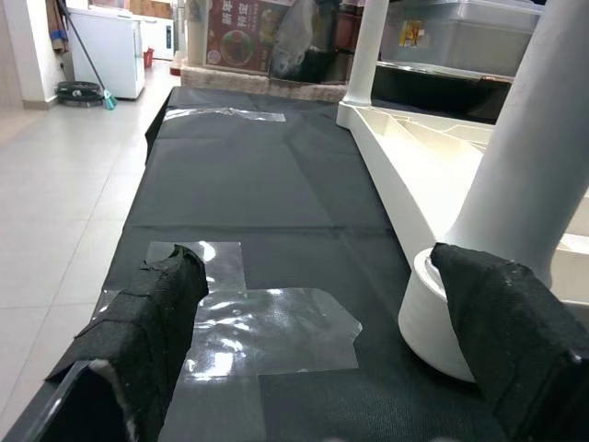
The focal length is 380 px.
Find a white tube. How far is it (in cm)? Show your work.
Pixel: (366, 59)
Endpoints: (355, 50), (378, 54)
Apparent size = sqrt((378 - 355)^2 + (54 - 50)^2) = 23 px
True size ≈ 3.4 cm
Distance from the camera = focal length * true size / apparent size = 380 * 3.4 / 23 = 56.2 cm
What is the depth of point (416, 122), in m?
0.516
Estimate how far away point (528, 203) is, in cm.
13.3
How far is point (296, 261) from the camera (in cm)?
23.6
